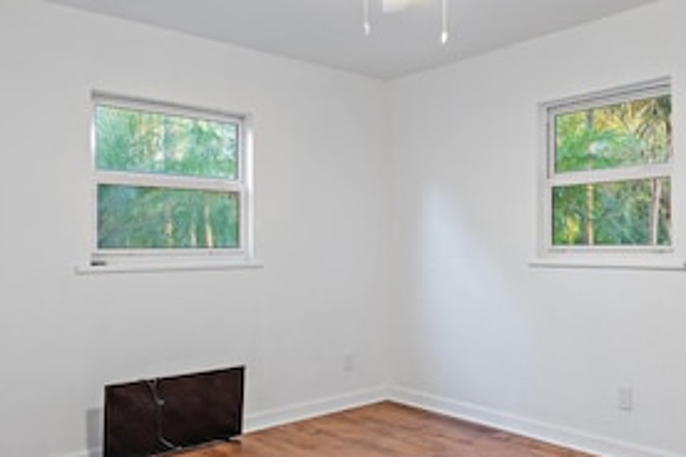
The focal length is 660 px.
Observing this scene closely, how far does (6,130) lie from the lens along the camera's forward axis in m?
3.54

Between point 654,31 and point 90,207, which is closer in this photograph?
point 654,31

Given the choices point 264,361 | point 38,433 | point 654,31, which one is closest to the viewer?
point 654,31

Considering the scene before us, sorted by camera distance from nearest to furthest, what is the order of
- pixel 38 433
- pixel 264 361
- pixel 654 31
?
1. pixel 654 31
2. pixel 38 433
3. pixel 264 361

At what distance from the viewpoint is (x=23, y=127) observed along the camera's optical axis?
358 centimetres

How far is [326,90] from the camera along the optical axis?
4.50 metres

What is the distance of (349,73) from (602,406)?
2.73m

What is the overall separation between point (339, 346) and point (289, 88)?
170 cm

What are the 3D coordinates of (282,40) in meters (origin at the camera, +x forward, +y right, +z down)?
(4.00, -0.29, -1.07)

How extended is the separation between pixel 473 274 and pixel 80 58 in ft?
7.79

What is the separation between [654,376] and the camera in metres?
2.96

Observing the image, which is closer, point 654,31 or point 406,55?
point 654,31

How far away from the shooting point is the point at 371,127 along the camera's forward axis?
4.72m

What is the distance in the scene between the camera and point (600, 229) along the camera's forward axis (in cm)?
338

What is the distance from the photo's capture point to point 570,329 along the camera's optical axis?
342 centimetres

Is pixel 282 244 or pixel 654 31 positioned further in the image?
pixel 282 244

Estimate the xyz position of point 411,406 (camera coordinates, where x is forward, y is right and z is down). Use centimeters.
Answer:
(447, 50, 122)

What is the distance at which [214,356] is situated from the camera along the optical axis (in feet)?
13.3

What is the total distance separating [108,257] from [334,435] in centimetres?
156

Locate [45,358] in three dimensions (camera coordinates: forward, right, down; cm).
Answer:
(359, -135, 64)

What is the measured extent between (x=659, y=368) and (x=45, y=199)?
3092mm

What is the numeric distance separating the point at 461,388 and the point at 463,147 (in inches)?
60.8

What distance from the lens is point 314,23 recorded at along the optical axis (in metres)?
3.65
